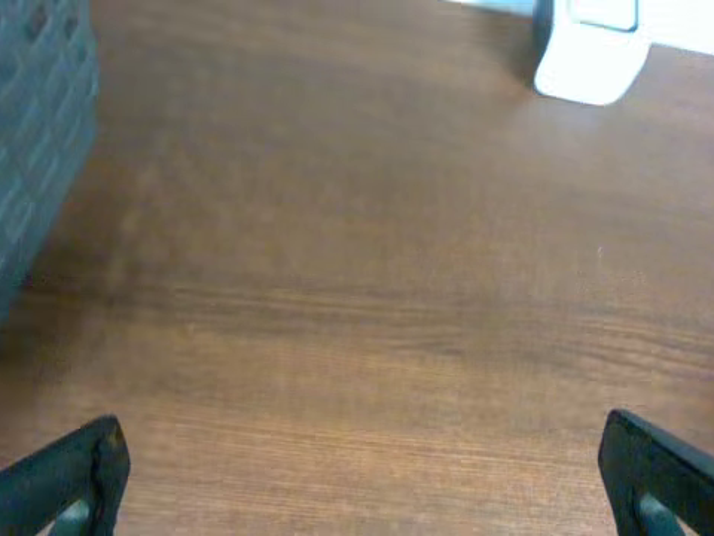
From where the picture was taken, the point at (579, 76) is about 0.459 metres away.
From where the picture was taken, the point at (158, 230) is about 0.340 metres away.
From where the picture was taken, the point at (427, 508) is about 0.273 metres away.
From where the picture was taken, the point at (445, 439) is about 0.294 metres away.
From where the picture was taken, the point at (643, 398) is about 0.326 metres away.
From where the picture was taken, the point at (457, 319) is about 0.338 metres away.
